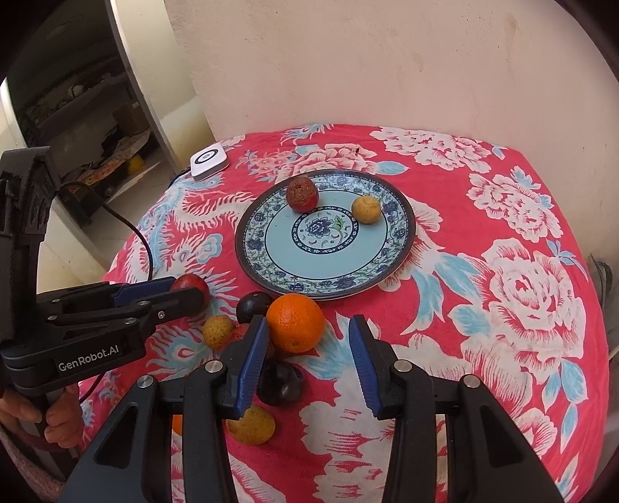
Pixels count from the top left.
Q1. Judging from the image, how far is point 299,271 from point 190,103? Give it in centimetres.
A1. 160.6 cm.

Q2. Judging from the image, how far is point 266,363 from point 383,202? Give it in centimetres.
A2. 16.3 cm.

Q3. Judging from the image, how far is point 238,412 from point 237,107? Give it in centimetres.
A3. 42.7 cm.

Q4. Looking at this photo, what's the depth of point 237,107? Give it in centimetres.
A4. 33.6 cm.

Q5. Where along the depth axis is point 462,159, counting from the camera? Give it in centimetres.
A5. 24.1 cm.

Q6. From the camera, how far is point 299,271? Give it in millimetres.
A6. 176 mm.

